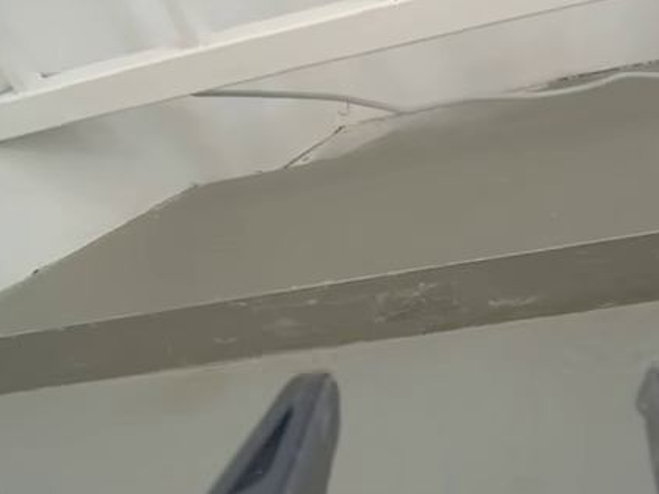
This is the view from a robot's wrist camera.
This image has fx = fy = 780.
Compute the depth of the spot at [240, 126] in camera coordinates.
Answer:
The spot at [240, 126] sits about 96.7 centimetres away.
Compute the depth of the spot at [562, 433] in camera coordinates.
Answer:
The spot at [562, 433] sits about 54.9 centimetres away.
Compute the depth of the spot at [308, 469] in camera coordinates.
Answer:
The spot at [308, 469] sits about 9.2 centimetres away.
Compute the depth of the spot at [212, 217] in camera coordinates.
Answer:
The spot at [212, 217] sits about 89.6 centimetres away.
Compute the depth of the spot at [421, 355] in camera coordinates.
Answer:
The spot at [421, 355] sits about 68.1 centimetres away.
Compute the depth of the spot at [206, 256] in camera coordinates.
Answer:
The spot at [206, 256] sits about 82.6 centimetres away.
